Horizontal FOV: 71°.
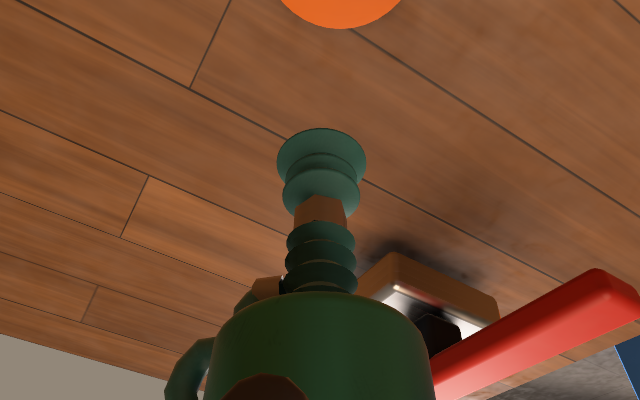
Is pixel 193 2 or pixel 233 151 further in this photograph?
pixel 233 151

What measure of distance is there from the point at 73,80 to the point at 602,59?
43.8 centimetres

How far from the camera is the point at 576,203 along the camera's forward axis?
45.8 cm

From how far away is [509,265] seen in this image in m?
0.533

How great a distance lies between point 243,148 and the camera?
431 millimetres

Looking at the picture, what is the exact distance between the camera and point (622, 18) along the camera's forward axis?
0.328 meters

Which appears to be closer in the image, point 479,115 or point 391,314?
point 391,314

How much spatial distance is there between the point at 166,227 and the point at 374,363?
0.490m

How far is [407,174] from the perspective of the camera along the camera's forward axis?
17.45 inches

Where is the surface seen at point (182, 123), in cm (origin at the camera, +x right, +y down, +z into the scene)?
(-12.7, -7.1, 41.5)

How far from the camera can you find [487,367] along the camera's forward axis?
0.392 metres

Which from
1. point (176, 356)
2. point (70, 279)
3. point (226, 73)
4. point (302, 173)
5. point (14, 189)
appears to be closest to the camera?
point (302, 173)

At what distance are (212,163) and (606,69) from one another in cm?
35.4

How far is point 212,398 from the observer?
0.222 ft

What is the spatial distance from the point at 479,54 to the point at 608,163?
0.589 feet

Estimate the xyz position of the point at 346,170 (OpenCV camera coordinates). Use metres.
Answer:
(0.007, -0.008, 0.115)

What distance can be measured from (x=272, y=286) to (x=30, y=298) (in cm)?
69.3

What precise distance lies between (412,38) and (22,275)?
0.583 meters

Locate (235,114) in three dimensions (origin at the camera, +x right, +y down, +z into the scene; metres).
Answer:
(-0.076, -0.077, 0.405)

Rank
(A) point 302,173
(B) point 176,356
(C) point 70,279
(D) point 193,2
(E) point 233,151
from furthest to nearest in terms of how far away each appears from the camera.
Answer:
1. (B) point 176,356
2. (C) point 70,279
3. (E) point 233,151
4. (D) point 193,2
5. (A) point 302,173

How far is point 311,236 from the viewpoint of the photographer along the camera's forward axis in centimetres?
9.9

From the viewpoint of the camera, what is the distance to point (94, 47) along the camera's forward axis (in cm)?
36.6

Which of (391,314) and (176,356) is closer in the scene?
(391,314)
